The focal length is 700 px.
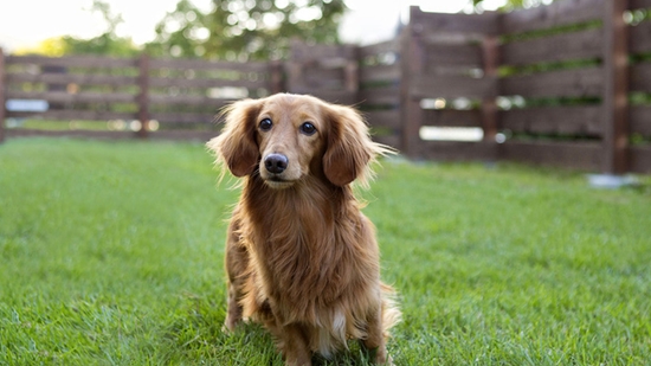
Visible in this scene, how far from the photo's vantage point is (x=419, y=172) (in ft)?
26.5

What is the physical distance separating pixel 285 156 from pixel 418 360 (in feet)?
2.74

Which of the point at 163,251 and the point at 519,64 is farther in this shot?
the point at 519,64

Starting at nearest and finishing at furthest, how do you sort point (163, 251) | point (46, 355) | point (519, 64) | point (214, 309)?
point (46, 355)
point (214, 309)
point (163, 251)
point (519, 64)

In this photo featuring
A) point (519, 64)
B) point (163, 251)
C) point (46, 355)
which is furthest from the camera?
point (519, 64)

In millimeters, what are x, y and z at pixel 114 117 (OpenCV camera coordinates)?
(-4073, -1254, 13535)

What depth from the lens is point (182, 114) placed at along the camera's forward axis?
1457 centimetres

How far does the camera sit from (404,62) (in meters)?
9.30

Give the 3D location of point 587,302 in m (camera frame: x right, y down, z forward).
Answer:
(1.15, 0.52, 3.01)

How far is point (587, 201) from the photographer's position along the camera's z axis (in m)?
5.70

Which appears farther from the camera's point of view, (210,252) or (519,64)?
(519,64)

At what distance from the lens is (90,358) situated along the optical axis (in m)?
2.29

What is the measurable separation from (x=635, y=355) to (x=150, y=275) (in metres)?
2.20

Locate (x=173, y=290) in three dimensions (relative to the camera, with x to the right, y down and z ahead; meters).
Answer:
(-0.70, 0.50, 3.21)

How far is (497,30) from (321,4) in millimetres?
18557

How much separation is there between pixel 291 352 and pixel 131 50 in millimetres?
28406

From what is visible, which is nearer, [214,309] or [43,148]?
[214,309]

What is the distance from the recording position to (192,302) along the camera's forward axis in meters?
3.02

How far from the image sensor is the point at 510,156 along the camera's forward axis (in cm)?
914

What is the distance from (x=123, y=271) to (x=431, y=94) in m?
6.39

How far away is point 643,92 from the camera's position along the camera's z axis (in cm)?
696

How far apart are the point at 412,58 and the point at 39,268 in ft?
21.8

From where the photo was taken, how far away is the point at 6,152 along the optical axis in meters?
9.49
